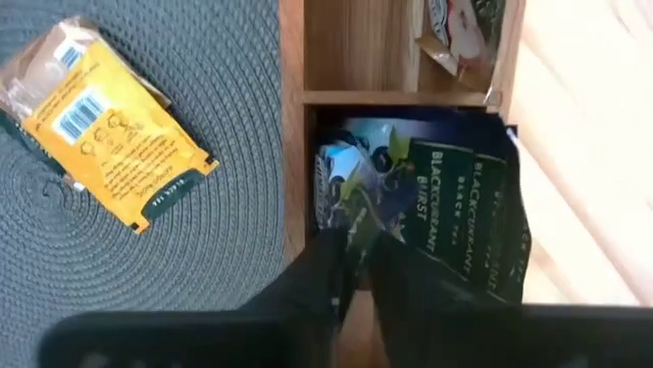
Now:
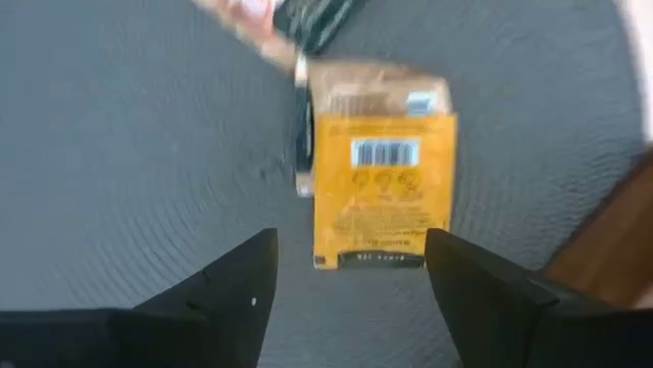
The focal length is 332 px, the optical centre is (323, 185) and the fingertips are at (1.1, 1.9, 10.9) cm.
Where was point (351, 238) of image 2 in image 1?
[133, 194]
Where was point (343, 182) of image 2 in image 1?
[80, 160]
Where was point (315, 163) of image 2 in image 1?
[57, 160]
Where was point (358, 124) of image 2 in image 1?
[41, 109]
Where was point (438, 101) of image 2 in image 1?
[75, 40]
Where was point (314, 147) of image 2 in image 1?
[46, 149]
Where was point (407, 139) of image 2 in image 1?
[81, 90]
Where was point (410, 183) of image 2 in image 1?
[120, 122]
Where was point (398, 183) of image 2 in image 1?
[113, 129]
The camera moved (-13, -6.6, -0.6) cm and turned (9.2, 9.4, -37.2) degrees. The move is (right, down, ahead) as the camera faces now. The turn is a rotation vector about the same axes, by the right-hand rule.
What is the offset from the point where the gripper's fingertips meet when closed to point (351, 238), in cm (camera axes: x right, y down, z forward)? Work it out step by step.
Match in image 1: (133, 194)
Lens distortion: small
Without the rotation = (133, 194) rotated by (-9.2, -9.4, 37.2) degrees = (80, 101)
Disparity in x = 80 − 351 = -271 px
Pixels from centre = 80 − 323 = -243 px
Depth = (focal length × move right − pixels from centre × move ahead) / disparity = (332 × (-13) − (-243) × (-0.6)) / (-271) = (-4316 − 145.8) / (-271) = -4461.8 / (-271) = 16.5 cm
Right of the camera = (x − centre x) × depth / focal length = (351 − 323) × 16.5 / 332 = 1.4 cm
Down from the camera = (y − centre y) × depth / focal length = (238 − 185) × 16.5 / 332 = 2.6 cm
From the fingertips = (right, down, depth) − fingertips = (1.4, 2.6, 16.5) − (1.1, 1.9, 10.9) = (0.3, 0.7, 5.6) cm
Is that point where the fingertips would close? no
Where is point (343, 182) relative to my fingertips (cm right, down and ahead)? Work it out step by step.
Match in image 1: (80, 160)
Lens distortion: small
Without the rotation = (80, 160) rotated by (-9.2, -9.4, 37.2) degrees = (58, 36)
Disparity in x = 58 − 343 = -285 px
Pixels from centre = 58 − 323 = -265 px
Depth = (focal length × move right − pixels from centre × move ahead) / disparity = (332 × (-13) − (-265) × (-0.6)) / (-285) = (-4316 − 159) / (-285) = -4475 / (-285) = 15.7 cm
Right of the camera = (x − centre x) × depth / focal length = (343 − 323) × 15.7 / 332 = 0.9 cm
Down from the camera = (y − centre y) × depth / focal length = (182 − 185) × 15.7 / 332 = -0.1 cm
From the fingertips = (right, down, depth) − fingertips = (0.9, -0.1, 15.7) − (1.1, 1.9, 10.9) = (-0.2, -2.0, 4.8) cm
Is that point where the fingertips would close? no
